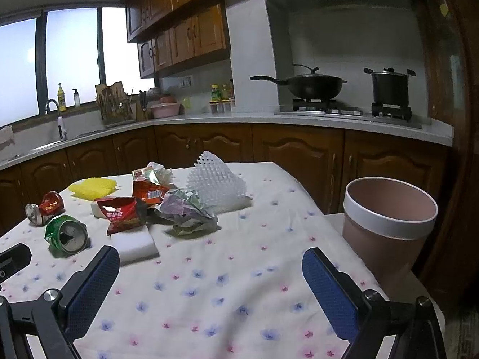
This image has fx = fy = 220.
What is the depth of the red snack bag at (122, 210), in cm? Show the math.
Physical size ~ 5.2 cm
Edge pixels: (119, 197), (128, 229)
Size in pixels = sqrt((128 - 119)**2 + (229 - 197)**2) = 33 px
Depth = focal length * physical size / size in pixels = 220 * 5.2 / 33 = 34.7 cm
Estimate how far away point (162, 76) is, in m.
2.209
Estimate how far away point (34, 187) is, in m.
1.094
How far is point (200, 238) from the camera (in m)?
0.320
